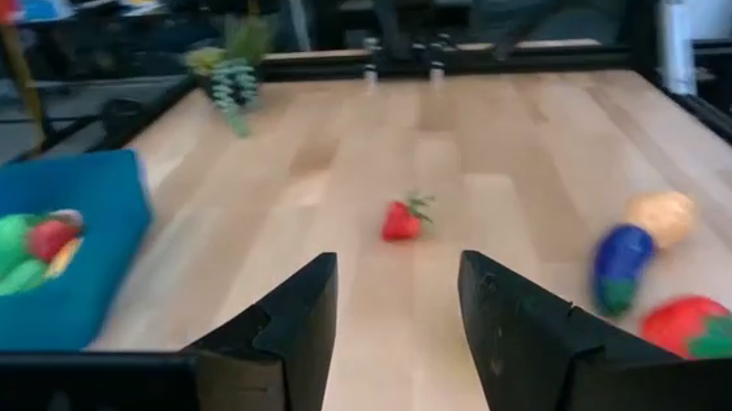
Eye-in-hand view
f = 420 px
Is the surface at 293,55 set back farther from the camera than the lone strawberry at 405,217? Yes
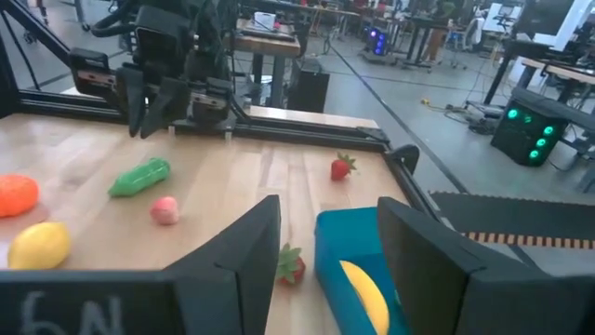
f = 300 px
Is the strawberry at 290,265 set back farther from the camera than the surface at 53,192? No
